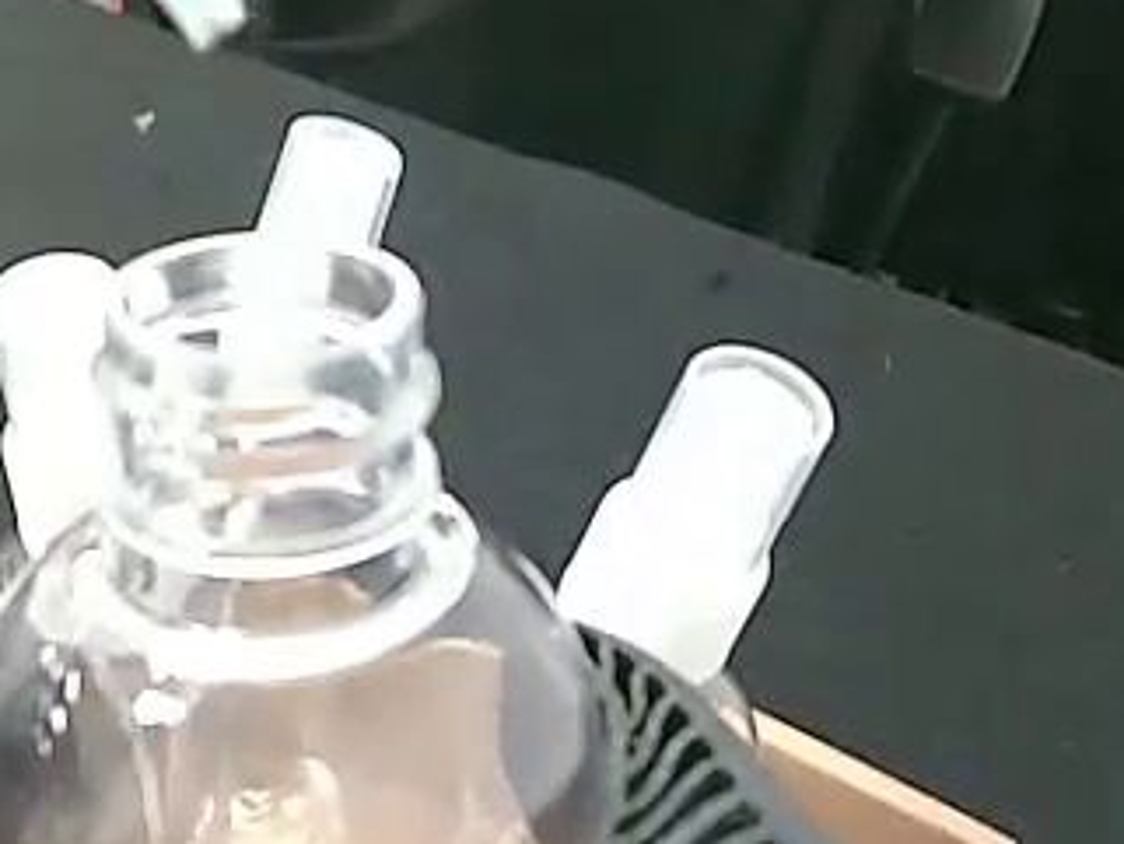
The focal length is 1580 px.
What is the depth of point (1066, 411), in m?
0.394
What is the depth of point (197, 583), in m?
0.103
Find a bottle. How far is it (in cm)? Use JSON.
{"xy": [299, 814], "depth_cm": 10.3}
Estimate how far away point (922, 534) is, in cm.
35.9
